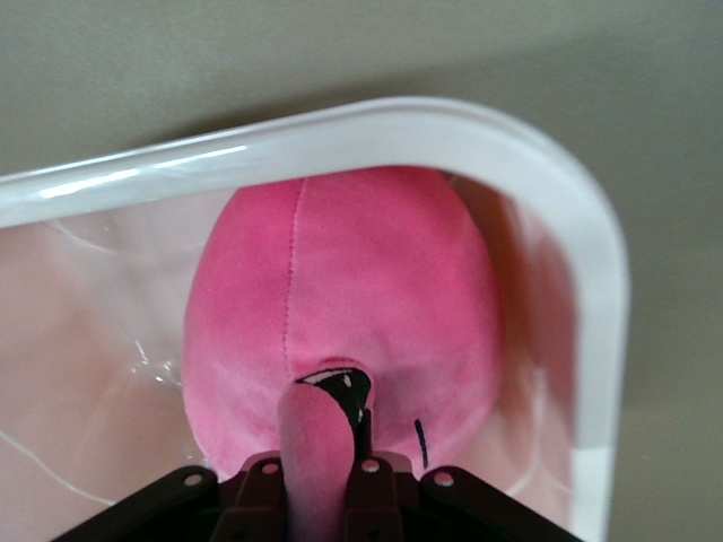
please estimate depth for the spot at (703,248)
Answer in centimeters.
24 centimeters
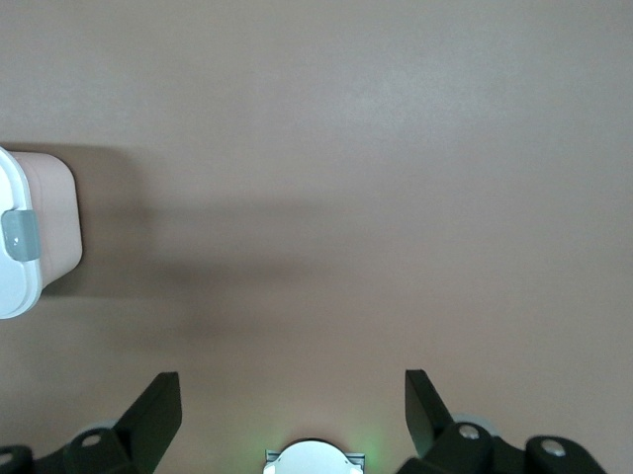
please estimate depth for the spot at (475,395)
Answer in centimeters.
67 centimeters
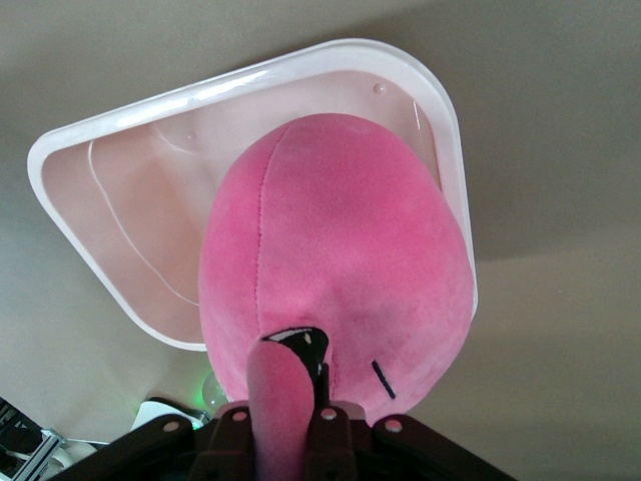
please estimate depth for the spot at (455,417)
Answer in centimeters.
58 centimeters
